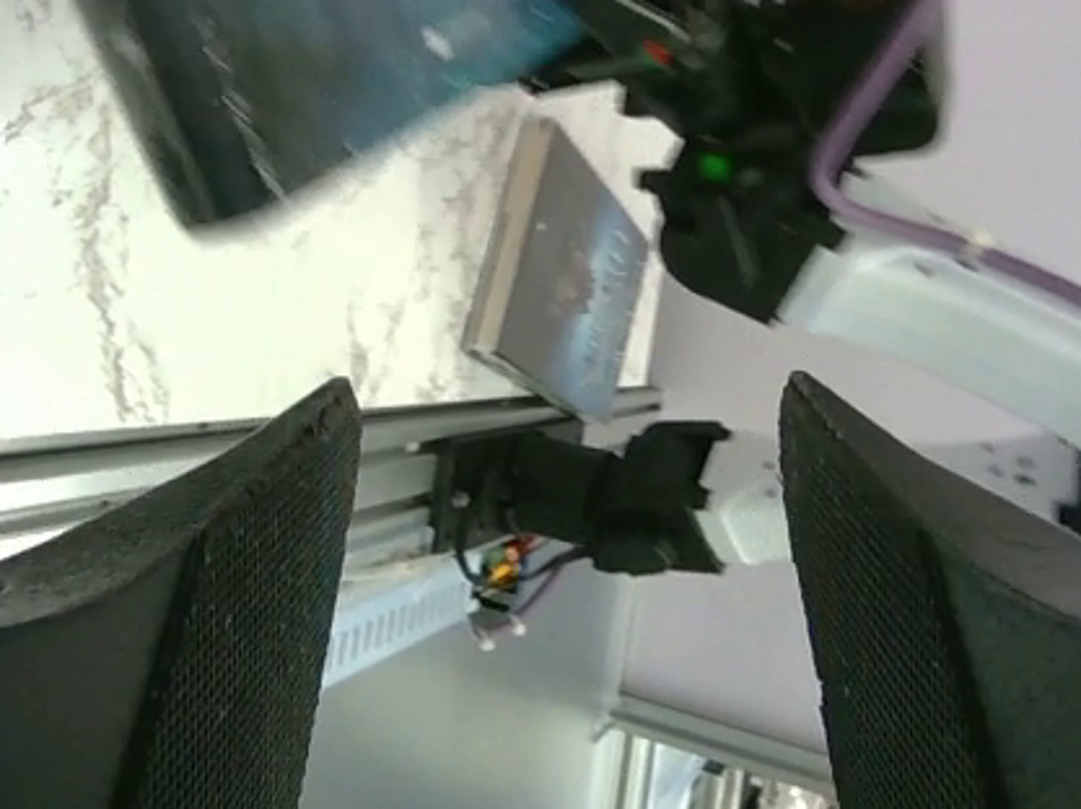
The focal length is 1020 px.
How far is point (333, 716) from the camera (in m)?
0.511
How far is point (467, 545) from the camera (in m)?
0.599
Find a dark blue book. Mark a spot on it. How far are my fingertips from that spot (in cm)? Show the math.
Where the fingertips would meet: pixel (563, 402), depth ≈ 14.9 cm
Dark blue book: pixel (550, 317), depth ≈ 64.8 cm
Forward = object depth − fingertip depth = 64.8 − 14.9 = 49.9 cm
Right of the fingertips ≈ -1.3 cm
Down from the fingertips ≈ 0.8 cm
Total distance = √(forward² + right² + down²) = √(49.9² + (-1.3)² + 0.8²) = 49.9 cm
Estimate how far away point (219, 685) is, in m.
0.093
